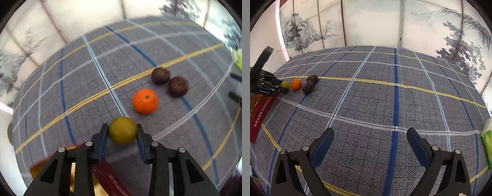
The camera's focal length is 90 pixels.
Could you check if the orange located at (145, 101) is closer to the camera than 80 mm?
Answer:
Nope.
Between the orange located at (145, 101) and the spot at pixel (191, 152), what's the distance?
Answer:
117 mm.
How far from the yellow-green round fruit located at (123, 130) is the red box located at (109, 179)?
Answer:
69 mm.
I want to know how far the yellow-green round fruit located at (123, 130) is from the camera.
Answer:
101 mm.
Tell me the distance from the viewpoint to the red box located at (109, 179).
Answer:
85 mm.
